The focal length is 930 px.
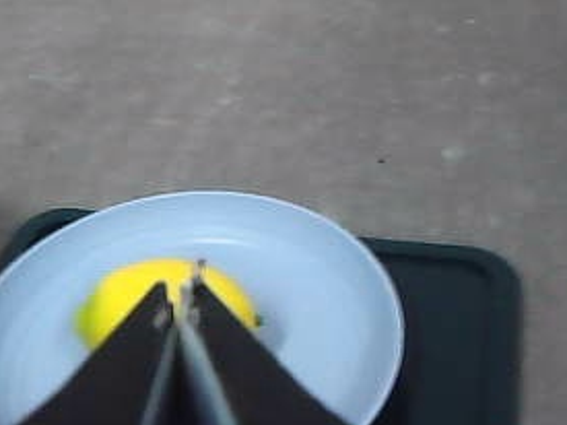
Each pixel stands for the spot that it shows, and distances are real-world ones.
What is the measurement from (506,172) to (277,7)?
0.254 m

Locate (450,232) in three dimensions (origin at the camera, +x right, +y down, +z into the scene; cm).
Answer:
(8.6, 1.0, 50.3)

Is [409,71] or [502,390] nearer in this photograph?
[502,390]

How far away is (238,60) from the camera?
655 mm

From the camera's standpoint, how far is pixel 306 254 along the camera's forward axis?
465 mm

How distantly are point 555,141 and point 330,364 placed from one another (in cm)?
21.7

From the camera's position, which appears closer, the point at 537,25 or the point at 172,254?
the point at 172,254

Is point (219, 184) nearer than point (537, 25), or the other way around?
point (219, 184)

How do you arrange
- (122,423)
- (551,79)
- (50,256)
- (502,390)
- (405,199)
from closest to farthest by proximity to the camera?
(122,423), (502,390), (50,256), (405,199), (551,79)

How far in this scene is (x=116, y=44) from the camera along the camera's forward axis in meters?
0.689

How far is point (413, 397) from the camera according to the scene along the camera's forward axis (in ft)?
1.370

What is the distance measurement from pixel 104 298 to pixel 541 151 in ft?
0.910

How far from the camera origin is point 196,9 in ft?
2.371

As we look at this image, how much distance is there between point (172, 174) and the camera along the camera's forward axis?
1.837 ft

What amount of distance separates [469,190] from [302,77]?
15.8cm

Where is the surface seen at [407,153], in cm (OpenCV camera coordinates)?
(7.2, -3.5, 55.6)

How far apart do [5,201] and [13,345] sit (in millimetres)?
141

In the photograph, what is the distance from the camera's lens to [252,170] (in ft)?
1.823

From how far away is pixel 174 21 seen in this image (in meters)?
0.708

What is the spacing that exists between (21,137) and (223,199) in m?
0.187

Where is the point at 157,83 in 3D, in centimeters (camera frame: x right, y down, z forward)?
(-8.8, -9.0, 64.2)

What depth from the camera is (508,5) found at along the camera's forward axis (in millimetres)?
682

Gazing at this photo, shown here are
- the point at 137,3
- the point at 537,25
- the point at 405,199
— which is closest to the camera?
the point at 405,199
